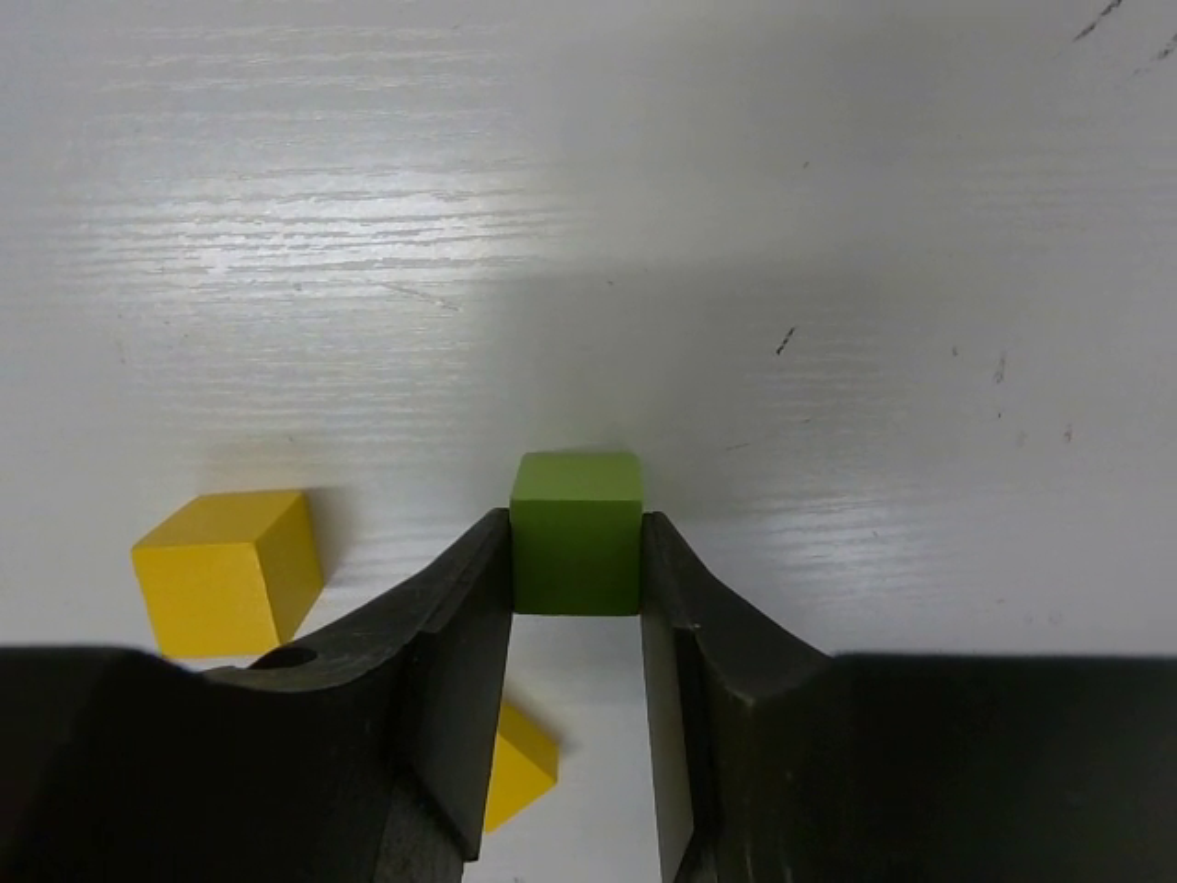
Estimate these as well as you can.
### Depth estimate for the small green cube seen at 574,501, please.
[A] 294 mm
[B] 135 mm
[B] 135 mm

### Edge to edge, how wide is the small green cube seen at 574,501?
24 mm

